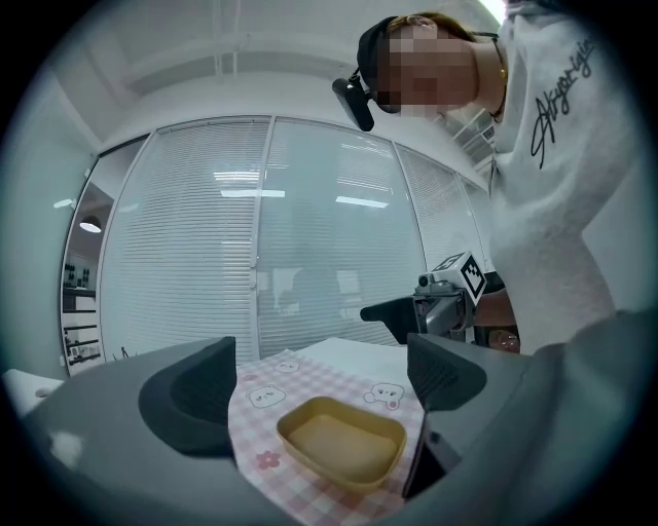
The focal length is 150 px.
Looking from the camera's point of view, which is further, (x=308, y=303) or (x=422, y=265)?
(x=422, y=265)

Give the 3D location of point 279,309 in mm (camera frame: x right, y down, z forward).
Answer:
(-242, 226, 709)

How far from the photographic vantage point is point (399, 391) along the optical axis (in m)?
0.27

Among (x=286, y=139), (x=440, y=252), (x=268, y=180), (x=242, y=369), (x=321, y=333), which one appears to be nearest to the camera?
(x=242, y=369)

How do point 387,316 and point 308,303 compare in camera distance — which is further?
point 308,303

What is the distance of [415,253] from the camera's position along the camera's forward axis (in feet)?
3.33

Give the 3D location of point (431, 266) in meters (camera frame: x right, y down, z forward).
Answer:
(0.759, 0.027, 1.036)

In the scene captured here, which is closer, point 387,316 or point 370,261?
point 387,316

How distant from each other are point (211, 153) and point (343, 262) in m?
1.14

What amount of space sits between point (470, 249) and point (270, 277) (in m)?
1.84

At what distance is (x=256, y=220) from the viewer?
74.9 cm

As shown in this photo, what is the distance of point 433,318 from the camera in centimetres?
13.4

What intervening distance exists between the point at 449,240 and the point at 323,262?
46.73 inches

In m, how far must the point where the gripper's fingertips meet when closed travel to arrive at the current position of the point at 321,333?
0.70

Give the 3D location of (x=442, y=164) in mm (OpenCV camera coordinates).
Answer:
(1400, -1220, 1476)

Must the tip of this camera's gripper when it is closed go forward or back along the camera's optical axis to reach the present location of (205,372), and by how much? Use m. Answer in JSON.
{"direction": "back", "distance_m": 0.065}

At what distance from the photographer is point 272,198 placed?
809 millimetres

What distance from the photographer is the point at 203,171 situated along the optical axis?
2.375ft

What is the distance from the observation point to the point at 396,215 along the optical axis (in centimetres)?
103.2

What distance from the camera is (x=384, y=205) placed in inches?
40.02

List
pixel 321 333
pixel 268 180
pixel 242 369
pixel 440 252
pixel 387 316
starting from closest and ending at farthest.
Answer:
1. pixel 387 316
2. pixel 242 369
3. pixel 321 333
4. pixel 268 180
5. pixel 440 252

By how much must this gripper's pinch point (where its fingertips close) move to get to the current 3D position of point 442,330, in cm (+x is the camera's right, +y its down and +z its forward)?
(11.1, 1.8, 2.5)

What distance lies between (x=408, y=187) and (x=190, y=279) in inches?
63.35

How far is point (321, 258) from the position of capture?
81.8 centimetres

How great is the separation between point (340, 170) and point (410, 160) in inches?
33.83

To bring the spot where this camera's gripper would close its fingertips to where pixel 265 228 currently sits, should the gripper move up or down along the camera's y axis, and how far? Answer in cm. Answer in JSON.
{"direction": "up", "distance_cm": 23.4}

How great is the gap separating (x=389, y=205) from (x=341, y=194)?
36.2 cm
